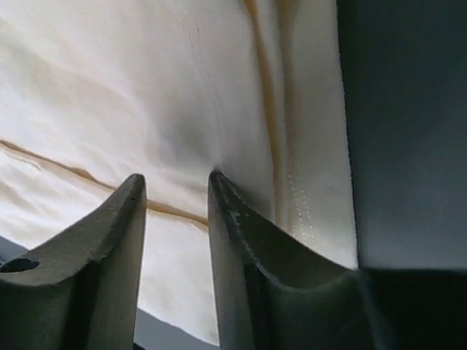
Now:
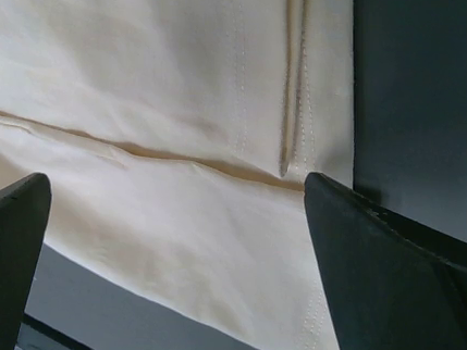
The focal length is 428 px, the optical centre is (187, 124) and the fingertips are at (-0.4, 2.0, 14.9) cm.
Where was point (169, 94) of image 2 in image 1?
[159, 157]
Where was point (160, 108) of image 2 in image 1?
[152, 167]
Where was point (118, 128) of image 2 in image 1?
[117, 176]
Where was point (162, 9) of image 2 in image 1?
[139, 80]
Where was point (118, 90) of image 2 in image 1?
[107, 147]
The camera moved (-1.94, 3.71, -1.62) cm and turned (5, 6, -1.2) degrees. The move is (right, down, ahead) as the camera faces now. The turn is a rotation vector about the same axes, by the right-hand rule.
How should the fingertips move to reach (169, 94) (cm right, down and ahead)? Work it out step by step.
Match in image 1: (159, 157)
Lens distortion: small
With the camera's turn undone = (159, 157) rotated by (-5, -6, 1.2) degrees = (112, 195)
Parallax in y = 195 − 94 = 101 px
Pixels from centre = 195 − 124 = 71 px
Depth = (focal length × move down − pixels from centre × move ahead) / parallax = (428 × 3.71 − 71 × (-1.62)) / 101 = (1587.88 − (-115.02)) / 101 = 1702.9 / 101 = 16.9 cm
Right of the camera = (x − centre x) × depth / focal length = (169 − 187) × 16.9 / 428 = -0.7 cm
Down from the camera = (y − centre y) × depth / focal length = (94 − 124) × 16.9 / 428 = -1.2 cm
Offset = (right, down, depth) − fingertips = (-0.7, -1.2, 16.9) − (-0.4, 2.0, 14.9) = (-0.3, -3.2, 2.0) cm
Between the fingers? no
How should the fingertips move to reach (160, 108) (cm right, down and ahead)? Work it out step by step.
Match in image 1: (152, 167)
Lens distortion: small
With the camera's turn undone = (152, 167) rotated by (-5, -6, 1.2) degrees = (104, 205)
Parallax in y = 205 − 108 = 97 px
Pixels from centre = 205 − 124 = 81 px
Depth = (focal length × move down − pixels from centre × move ahead) / parallax = (428 × 3.71 − 81 × (-1.62)) / 97 = (1587.88 − (-131.22)) / 97 = 1719.1 / 97 = 17.7 cm
Right of the camera = (x − centre x) × depth / focal length = (160 − 187) × 17.7 / 428 = -1.1 cm
Down from the camera = (y − centre y) × depth / focal length = (108 − 124) × 17.7 / 428 = -0.7 cm
Offset = (right, down, depth) − fingertips = (-1.1, -0.7, 17.7) − (-0.4, 2.0, 14.9) = (-0.7, -2.7, 2.8) cm
Between the fingers? no
